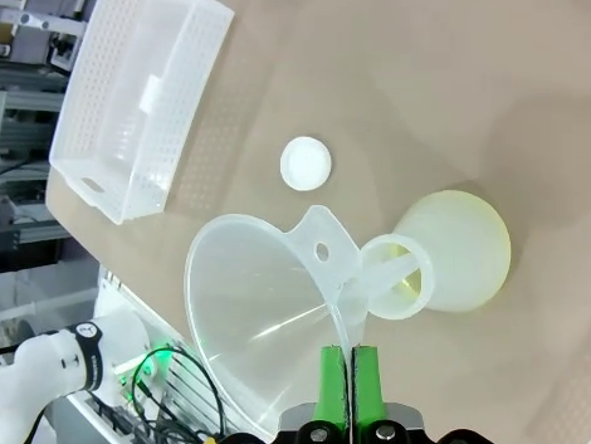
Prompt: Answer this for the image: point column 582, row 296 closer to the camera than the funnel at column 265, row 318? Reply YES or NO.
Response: NO

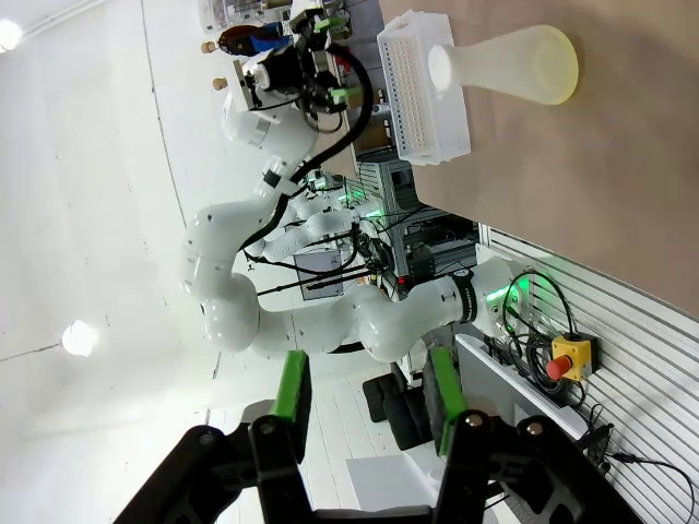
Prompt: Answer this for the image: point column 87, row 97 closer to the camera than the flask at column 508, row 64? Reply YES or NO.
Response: NO

